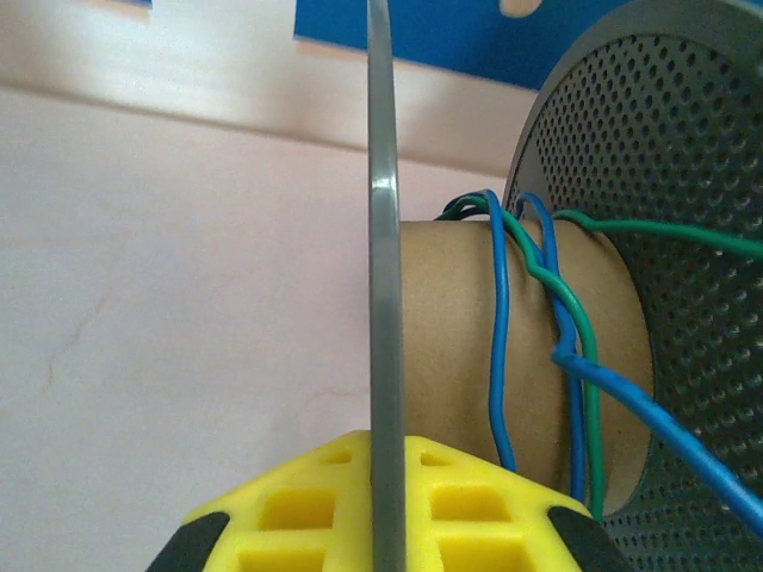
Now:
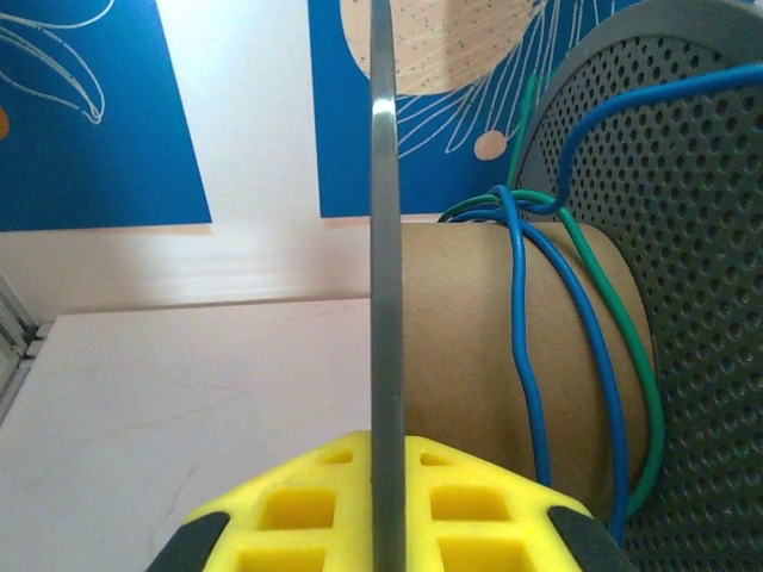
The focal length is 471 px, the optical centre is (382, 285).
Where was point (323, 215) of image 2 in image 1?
[298, 32]
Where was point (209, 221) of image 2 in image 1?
[148, 3]
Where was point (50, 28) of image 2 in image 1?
out of view
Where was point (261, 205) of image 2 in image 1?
[218, 0]
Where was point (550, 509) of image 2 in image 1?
on the gripper
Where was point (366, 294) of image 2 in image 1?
[330, 142]
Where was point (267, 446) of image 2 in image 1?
[190, 291]
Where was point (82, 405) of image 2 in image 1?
out of view
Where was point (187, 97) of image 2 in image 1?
out of view
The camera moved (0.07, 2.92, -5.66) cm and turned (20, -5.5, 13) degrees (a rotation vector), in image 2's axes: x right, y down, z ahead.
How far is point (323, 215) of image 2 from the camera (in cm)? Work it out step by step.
Match in image 1: (298, 32)
Lens distortion: small
With the camera's turn undone = (298, 32) rotated by (-20, 5.5, -13) degrees = (320, 235)
Parallax in y = 235 - 215 = 20 px
Pixels from centre = 235 - 285 = -50 px
Depth = (focal length * move down - pixels from centre * move ahead) / parallax = (471 * 2.92 - (-50) * (-5.66)) / 20 = (1375.32 - 283) / 20 = 1092.32 / 20 = 54.6 cm
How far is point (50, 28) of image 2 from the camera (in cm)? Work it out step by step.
Match in image 1: out of view, so can't triangulate
Estimated depth ~ 38.6 cm
